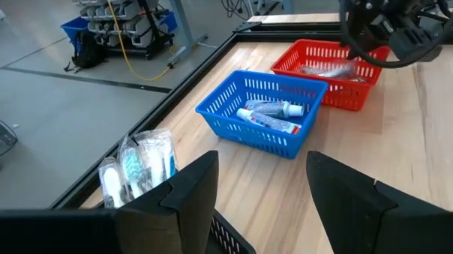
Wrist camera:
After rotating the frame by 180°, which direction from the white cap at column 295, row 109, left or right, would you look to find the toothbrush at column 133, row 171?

right

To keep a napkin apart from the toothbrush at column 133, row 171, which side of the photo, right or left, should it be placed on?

right

